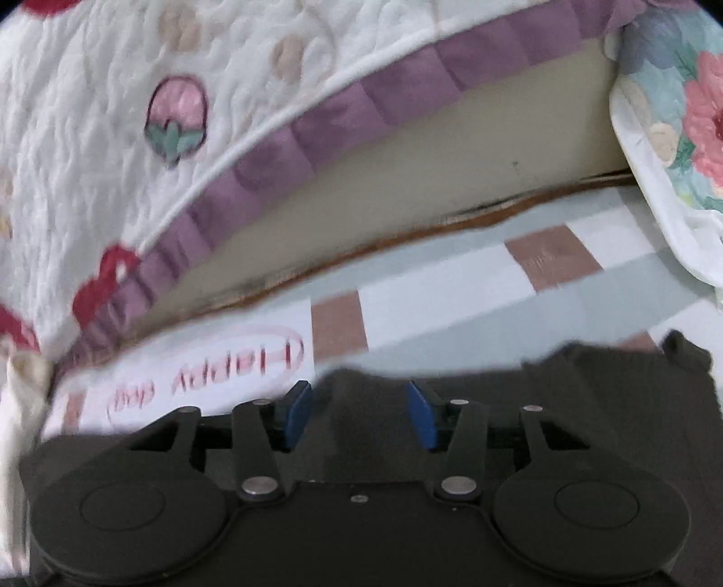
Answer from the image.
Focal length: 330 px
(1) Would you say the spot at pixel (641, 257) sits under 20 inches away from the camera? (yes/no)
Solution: yes
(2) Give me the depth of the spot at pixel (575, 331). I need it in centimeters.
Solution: 20.3 centimeters
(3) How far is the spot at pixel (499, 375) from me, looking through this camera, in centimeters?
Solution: 17.2 centimeters
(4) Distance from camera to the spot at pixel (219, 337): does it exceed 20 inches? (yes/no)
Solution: no
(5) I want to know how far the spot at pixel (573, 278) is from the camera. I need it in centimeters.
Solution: 23.0 centimeters
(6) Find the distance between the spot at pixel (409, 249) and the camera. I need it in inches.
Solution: 12.2 inches
